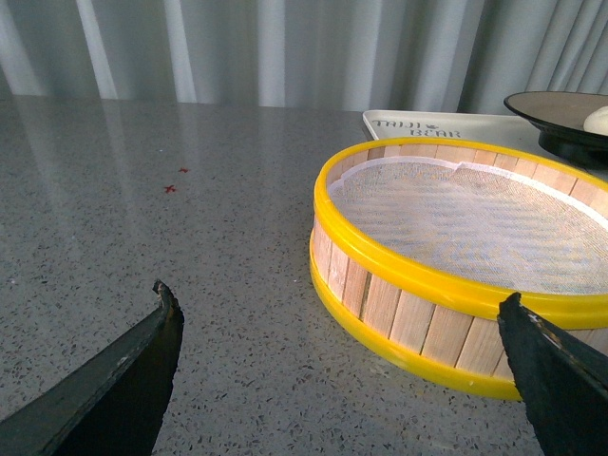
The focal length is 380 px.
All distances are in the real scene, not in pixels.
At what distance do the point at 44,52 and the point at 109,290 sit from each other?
610mm

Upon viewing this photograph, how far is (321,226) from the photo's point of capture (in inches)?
9.31

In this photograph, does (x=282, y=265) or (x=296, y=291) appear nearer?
(x=296, y=291)

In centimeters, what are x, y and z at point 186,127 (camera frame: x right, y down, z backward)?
(-17.4, -15.8, -56.2)

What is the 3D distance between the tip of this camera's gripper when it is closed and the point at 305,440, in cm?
10.9

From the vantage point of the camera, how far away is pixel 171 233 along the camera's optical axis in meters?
0.32

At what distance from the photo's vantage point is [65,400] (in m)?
0.06

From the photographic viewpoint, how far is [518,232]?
0.961 feet

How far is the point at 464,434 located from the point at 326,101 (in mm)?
620

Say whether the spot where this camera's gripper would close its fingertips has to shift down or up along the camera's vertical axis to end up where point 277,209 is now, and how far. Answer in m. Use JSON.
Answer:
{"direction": "up", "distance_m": 0.042}

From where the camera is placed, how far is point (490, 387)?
0.19 meters

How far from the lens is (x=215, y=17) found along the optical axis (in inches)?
24.43

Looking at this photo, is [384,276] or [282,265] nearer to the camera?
[384,276]

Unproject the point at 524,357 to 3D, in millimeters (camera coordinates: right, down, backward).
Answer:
(52, 29, -89)

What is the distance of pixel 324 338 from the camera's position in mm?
230

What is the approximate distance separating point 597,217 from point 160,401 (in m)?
0.33

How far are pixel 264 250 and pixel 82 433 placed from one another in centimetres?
24.5

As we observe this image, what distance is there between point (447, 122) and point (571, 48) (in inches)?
9.02

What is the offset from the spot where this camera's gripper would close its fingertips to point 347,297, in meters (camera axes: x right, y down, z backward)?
(0.016, 0.020, -0.125)

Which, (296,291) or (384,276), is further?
(296,291)

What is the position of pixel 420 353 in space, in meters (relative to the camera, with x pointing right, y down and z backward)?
(0.063, 0.064, -0.202)

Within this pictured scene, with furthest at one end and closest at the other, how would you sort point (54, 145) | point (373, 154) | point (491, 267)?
1. point (54, 145)
2. point (373, 154)
3. point (491, 267)

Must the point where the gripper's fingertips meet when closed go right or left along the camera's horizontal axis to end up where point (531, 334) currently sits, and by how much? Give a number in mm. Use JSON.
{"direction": "right", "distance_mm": 42}

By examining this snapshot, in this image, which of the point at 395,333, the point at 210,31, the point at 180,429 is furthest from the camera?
the point at 210,31

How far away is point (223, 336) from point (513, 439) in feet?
0.53

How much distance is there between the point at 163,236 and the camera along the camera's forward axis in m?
0.32

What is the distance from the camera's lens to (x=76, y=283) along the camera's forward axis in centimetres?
26.1
